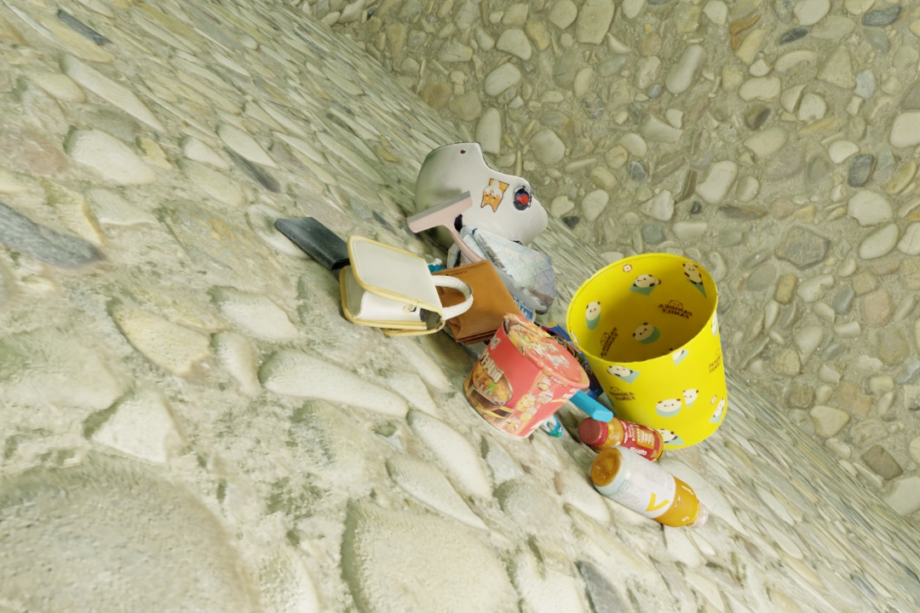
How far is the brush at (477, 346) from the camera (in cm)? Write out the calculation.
Edge pixels: (435, 259), (562, 436)
True span across the view ≈ 31.2 cm
Span in the image = √((562 − 435)² + (436 − 259)²) = 218 px
Focal length ≈ 780 px
Distance from the camera = focal length × true span / span in the image = 780 × 31.2 / 218 = 111.6 cm
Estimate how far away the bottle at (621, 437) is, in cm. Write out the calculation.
Edge pixels: (577, 428), (664, 445)
True span across the view ≈ 13.1 cm
Span in the image = √((664 − 577)² + (445 − 428)²) = 89 px
Distance from the camera = focal length × true span / span in the image = 780 × 13.1 / 89 = 114.8 cm
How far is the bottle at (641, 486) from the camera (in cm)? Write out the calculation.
Edge pixels: (593, 460), (706, 519)
True span across the view ≈ 17.0 cm
Span in the image = √((706 − 593)² + (519 − 460)²) = 127 px
Distance from the camera = focal length × true span / span in the image = 780 × 17.0 / 127 = 104.4 cm
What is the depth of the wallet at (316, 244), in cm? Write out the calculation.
Edge pixels: (280, 218), (343, 266)
True span across the view ≈ 10.9 cm
Span in the image = √((343 − 280)² + (266 − 218)²) = 79 px
Distance from the camera = focal length × true span / span in the image = 780 × 10.9 / 79 = 107.6 cm
